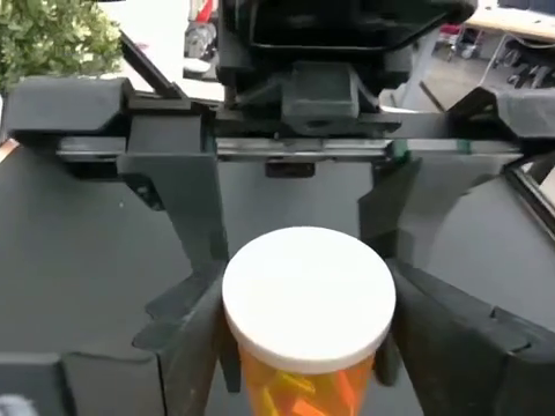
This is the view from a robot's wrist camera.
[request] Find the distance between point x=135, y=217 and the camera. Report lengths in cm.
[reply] 39.7 cm
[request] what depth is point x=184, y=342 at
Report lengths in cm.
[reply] 6.8 cm
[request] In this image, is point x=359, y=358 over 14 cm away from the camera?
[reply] no
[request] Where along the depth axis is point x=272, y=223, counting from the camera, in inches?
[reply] 16.7 in
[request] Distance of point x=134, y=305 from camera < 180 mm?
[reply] no
